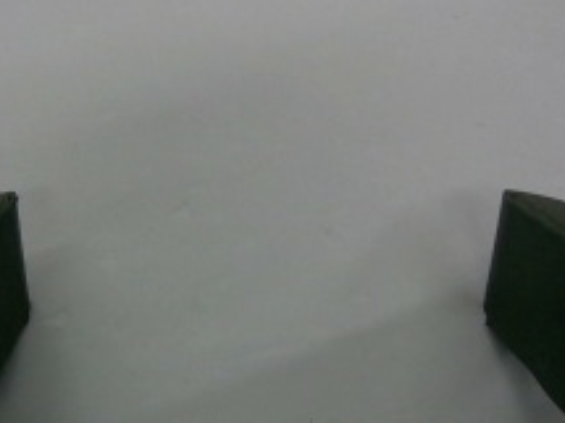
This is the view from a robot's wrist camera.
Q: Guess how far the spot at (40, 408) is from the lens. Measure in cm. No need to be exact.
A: About 9cm from the camera.
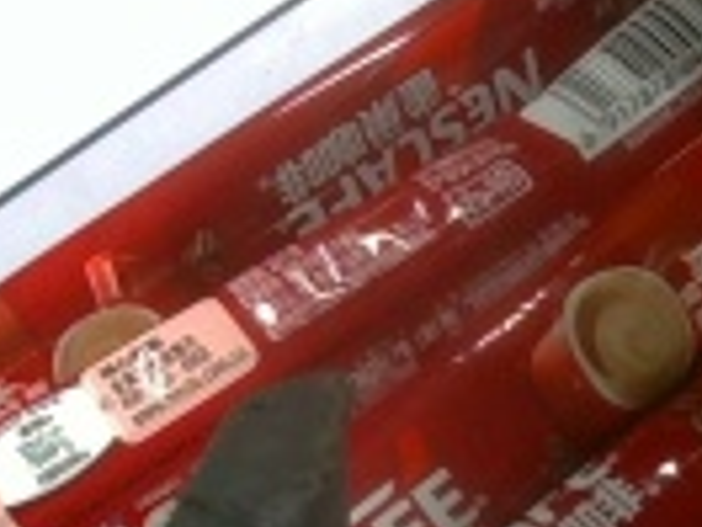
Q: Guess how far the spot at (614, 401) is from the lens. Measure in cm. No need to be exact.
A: About 11cm from the camera.
